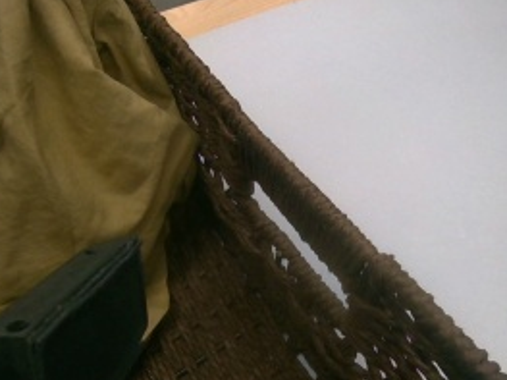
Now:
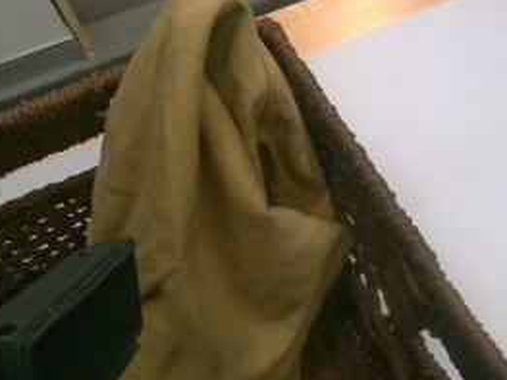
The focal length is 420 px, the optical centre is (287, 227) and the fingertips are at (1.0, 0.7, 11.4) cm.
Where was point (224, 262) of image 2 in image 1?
[69, 126]
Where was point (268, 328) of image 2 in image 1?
[120, 199]
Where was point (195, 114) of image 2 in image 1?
out of view
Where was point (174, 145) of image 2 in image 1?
[3, 0]
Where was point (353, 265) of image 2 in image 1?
[203, 163]
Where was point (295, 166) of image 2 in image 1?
[137, 68]
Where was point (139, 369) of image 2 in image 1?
out of view
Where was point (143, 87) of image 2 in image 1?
out of view
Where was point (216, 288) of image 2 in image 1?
[61, 145]
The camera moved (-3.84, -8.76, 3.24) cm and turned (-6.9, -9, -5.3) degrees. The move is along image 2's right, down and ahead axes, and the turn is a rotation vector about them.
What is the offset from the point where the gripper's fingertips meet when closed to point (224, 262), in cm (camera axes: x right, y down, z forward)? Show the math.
Match in image 1: (69, 126)
Lens distortion: small
Corrected for the turn = (69, 126) rotated by (6.9, 9, 5.3) degrees = (152, 63)
Parallax in y = 63 − 262 = -199 px
Pixels from centre = 63 − 227 = -164 px
Depth = (focal length × move down − pixels from centre × move ahead) / parallax = (420 × (-8.76) − (-164) × 3.24) / (-199) = (-3679.2 − (-531.36)) / (-199) = -3147.84 / (-199) = 15.8 cm
Right of the camera = (x − centre x) × depth / focal length = (224 − 287) × 15.8 / 420 = -2.4 cm
Down from the camera = (y − centre y) × depth / focal length = (262 − 227) × 15.8 / 420 = 1.3 cm
Offset = (right, down, depth) − fingertips = (-2.4, 1.3, 15.8) − (1.0, 0.7, 11.4) = (-3.4, 0.6, 4.4) cm
Between the fingers? no
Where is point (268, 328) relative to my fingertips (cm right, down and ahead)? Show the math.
Match in image 1: (120, 199)
Lens distortion: small
Corrected for the turn = (120, 199) rotated by (6.9, 9, 5.3) degrees = (196, 138)
Parallax in y = 138 − 328 = -190 px
Pixels from centre = 138 − 227 = -89 px
Depth = (focal length × move down − pixels from centre × move ahead) / parallax = (420 × (-8.76) − (-89) × 3.24) / (-190) = (-3679.2 − (-288.36)) / (-190) = -3390.84 / (-190) = 17.8 cm
Right of the camera = (x − centre x) × depth / focal length = (268 − 287) × 17.8 / 420 = -0.8 cm
Down from the camera = (y − centre y) × depth / focal length = (328 − 227) × 17.8 / 420 = 4.3 cm
Offset = (right, down, depth) − fingertips = (-0.8, 4.3, 17.8) − (1.0, 0.7, 11.4) = (-1.8, 3.6, 6.4) cm
Between the fingers? no
